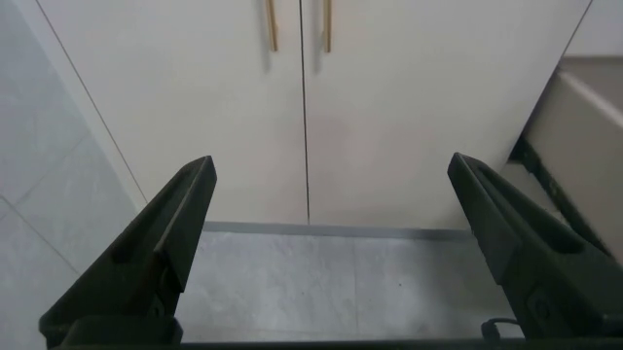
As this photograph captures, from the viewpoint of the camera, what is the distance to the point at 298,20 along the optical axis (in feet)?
1.587

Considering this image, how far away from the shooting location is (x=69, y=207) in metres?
0.611

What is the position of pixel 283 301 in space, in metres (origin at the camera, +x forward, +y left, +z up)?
(0.781, 0.062, -0.306)

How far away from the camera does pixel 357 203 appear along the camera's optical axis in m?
0.753

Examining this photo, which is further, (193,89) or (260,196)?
(260,196)

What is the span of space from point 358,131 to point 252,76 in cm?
22.1

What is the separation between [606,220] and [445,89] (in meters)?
0.297

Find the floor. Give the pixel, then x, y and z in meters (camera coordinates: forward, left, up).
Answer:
(292, 282), at (0.815, 0.043, -0.269)

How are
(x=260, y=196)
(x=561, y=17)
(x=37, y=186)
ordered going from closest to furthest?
(x=561, y=17), (x=37, y=186), (x=260, y=196)

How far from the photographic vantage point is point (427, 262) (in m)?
0.846

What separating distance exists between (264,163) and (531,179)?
52.5cm

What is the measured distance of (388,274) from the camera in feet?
2.704

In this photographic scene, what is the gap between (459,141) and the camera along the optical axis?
2.013 ft

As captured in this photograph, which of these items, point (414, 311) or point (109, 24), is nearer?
point (109, 24)

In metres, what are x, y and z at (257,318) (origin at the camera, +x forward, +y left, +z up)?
(0.753, 0.122, -0.335)

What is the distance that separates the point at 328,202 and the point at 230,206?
24.1cm

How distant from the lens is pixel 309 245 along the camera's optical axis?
88.9cm

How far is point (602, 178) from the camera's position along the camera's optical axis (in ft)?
1.451
